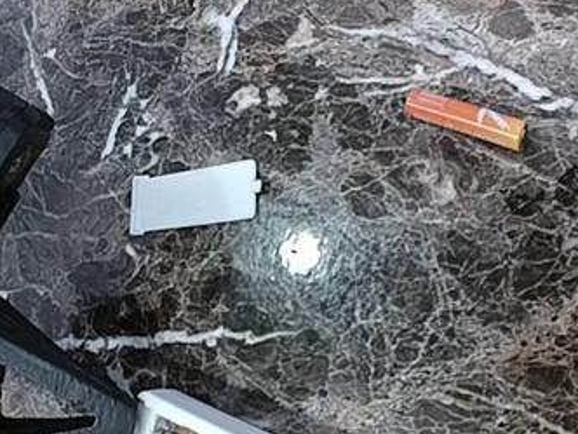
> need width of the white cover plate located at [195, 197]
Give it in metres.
0.025 metres
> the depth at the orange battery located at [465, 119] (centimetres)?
18.6 centimetres
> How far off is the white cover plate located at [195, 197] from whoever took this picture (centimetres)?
24.5 centimetres
